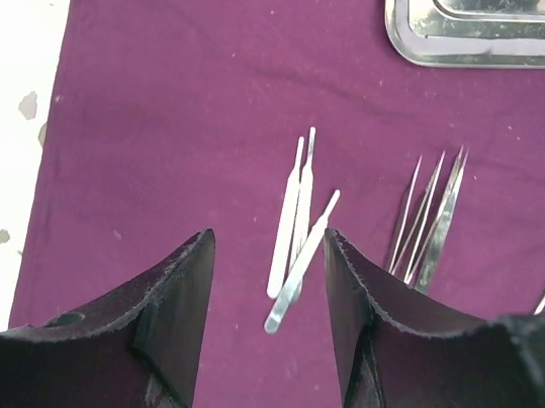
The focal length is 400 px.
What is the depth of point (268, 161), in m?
0.29
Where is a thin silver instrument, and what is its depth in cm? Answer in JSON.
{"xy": [286, 294], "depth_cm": 30.6}
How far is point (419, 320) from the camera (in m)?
0.07
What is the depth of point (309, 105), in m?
0.28
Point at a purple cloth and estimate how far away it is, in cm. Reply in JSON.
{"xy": [218, 39], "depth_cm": 26.7}
